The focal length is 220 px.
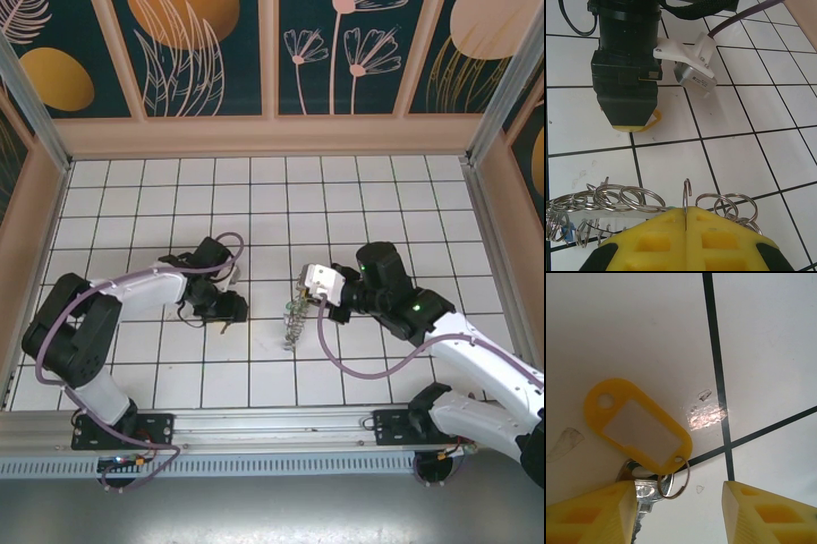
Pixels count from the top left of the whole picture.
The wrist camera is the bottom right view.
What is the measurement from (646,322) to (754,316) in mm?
45

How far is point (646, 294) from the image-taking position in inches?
2.86

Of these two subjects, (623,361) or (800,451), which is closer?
(623,361)

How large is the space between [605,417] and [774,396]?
79 mm

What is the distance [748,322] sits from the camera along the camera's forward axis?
9.1 centimetres

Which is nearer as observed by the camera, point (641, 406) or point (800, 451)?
point (641, 406)

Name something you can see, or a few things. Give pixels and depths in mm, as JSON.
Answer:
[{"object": "yellow-tagged key", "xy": [638, 426], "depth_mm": 84}]

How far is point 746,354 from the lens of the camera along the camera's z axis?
0.314 feet

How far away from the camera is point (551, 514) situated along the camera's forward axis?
63 mm

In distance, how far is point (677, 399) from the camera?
9.0cm

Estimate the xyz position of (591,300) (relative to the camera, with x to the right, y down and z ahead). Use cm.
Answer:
(-2.8, -3.3, 6.7)

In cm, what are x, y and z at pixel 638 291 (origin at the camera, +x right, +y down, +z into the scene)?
(-1.4, -3.8, 7.2)

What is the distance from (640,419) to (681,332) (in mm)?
35

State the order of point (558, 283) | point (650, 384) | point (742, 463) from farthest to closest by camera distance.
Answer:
point (742, 463) > point (650, 384) > point (558, 283)

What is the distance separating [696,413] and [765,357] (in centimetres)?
4.0

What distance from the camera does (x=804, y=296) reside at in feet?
0.322

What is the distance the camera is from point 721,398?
0.098 meters

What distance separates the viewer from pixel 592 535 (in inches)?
2.14
